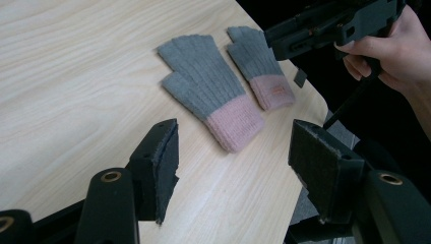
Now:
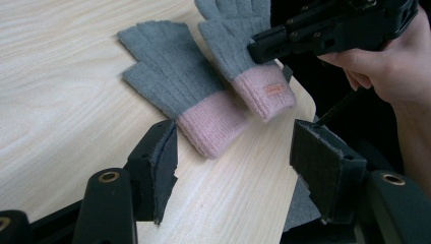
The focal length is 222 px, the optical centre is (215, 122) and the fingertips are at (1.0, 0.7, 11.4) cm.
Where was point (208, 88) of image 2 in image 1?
[231, 93]
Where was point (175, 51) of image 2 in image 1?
[203, 61]
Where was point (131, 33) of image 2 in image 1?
[168, 47]
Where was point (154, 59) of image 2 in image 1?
[186, 69]
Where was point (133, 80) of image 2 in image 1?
[170, 87]
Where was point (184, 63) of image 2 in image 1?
[210, 71]
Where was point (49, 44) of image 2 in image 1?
[107, 59]
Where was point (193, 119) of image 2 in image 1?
[218, 119]
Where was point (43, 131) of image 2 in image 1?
[107, 129]
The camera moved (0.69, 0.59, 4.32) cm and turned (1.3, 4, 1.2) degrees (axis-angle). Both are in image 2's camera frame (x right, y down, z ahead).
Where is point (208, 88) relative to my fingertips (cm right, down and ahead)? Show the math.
Match in image 1: (231, 93)
Lens distortion: small
With the camera's turn undone = (231, 93) rotated by (-1.3, -4, -1.2) degrees = (215, 98)
Shift in y = 98 - 88 = 10 px
Pixels from centre = 98 - 122 = -24 px
Depth = (focal length · move down - pixels from centre · move ahead) / shift = (222 · 0.59 - (-24) · 4.32) / 10 = (130.98 - (-103.68)) / 10 = 234.66 / 10 = 23.5 cm
Right of the camera = (x - centre x) · depth / focal length = (208 - 215) · 23.5 / 222 = -0.7 cm
Down from the camera = (y - centre y) · depth / focal length = (88 - 122) · 23.5 / 222 = -3.6 cm
Offset = (right, down, depth) - fingertips = (-0.7, -3.6, 23.5) - (1.0, 0.7, 11.4) = (-1.7, -4.3, 12.1) cm
Between the fingers? no
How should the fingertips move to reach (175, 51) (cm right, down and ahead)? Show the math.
Match in image 1: (203, 61)
Lens distortion: small
With the camera's turn undone = (203, 61) rotated by (-1.3, -4, -1.2) degrees = (186, 66)
Shift in y = 66 - 51 = 15 px
Pixels from centre = 66 - 122 = -56 px
Depth = (focal length · move down - pixels from centre · move ahead) / shift = (222 · 0.59 - (-56) · 4.32) / 15 = (130.98 - (-241.92)) / 15 = 372.9 / 15 = 24.9 cm
Right of the camera = (x - centre x) · depth / focal length = (175 - 215) · 24.9 / 222 = -4.5 cm
Down from the camera = (y - centre y) · depth / focal length = (51 - 122) · 24.9 / 222 = -8.0 cm
Offset = (right, down, depth) - fingertips = (-4.5, -8.0, 24.9) - (1.0, 0.7, 11.4) = (-5.5, -8.7, 13.5) cm
Between the fingers? no
